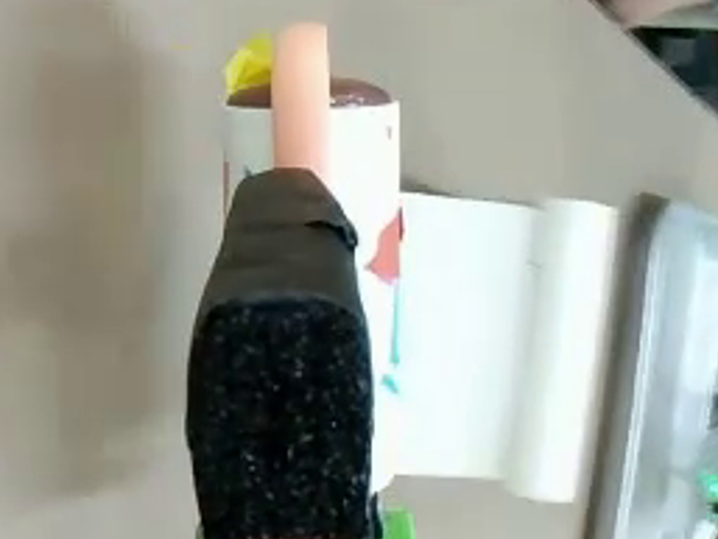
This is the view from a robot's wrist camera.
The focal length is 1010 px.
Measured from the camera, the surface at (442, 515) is 49.2 centimeters away.
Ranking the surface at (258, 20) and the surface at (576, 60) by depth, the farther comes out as the surface at (576, 60).
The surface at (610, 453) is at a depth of 74.1 centimeters.
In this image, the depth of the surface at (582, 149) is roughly 60.4 centimeters.
